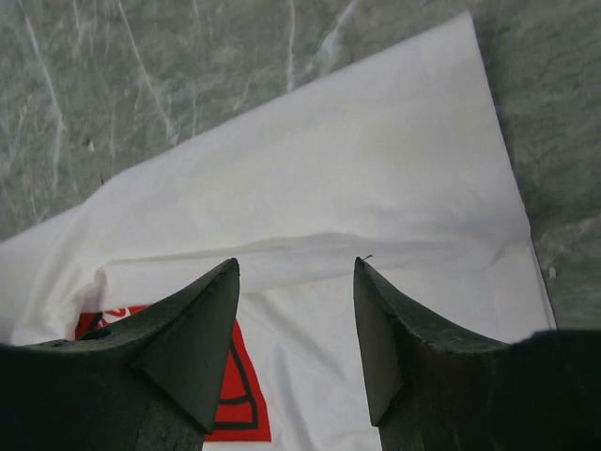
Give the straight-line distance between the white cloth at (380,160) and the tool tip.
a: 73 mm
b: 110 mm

b

